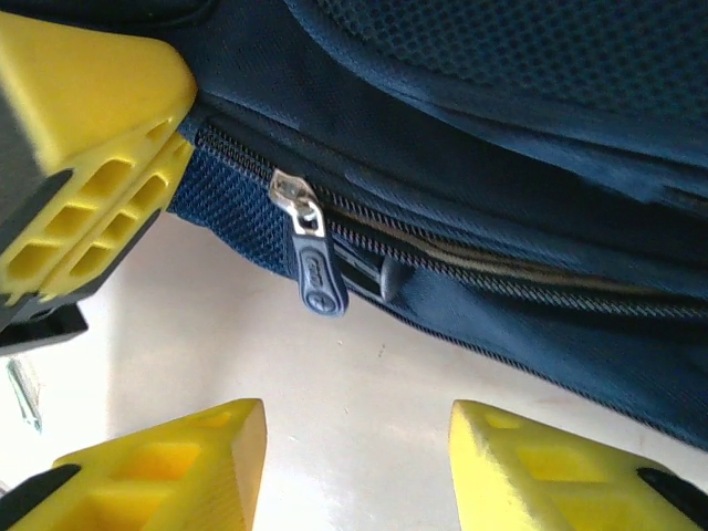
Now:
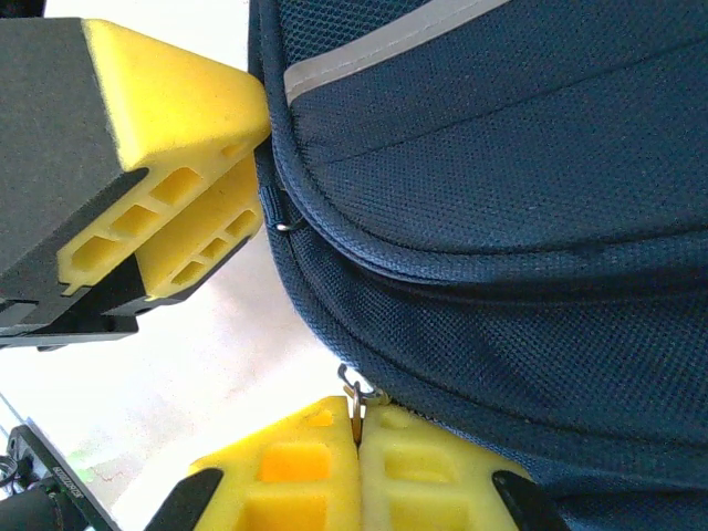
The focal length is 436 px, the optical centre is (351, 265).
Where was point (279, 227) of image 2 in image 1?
moved
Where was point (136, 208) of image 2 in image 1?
moved
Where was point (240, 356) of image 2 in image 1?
[191, 379]
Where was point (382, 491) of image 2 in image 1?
on the gripper
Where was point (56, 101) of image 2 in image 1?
out of view
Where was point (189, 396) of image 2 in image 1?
hidden
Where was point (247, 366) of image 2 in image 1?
[199, 385]
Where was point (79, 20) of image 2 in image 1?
out of view
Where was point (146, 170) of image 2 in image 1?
moved
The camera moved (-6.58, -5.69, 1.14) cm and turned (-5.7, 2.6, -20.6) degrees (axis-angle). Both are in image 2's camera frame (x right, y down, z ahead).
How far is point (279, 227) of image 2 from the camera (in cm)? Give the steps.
Same point in image 1: it moved, so can't triangulate
Estimated depth ≈ 10.9 cm
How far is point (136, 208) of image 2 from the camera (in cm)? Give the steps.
Same point in image 1: it moved, so can't triangulate
Estimated depth ≈ 10.1 cm
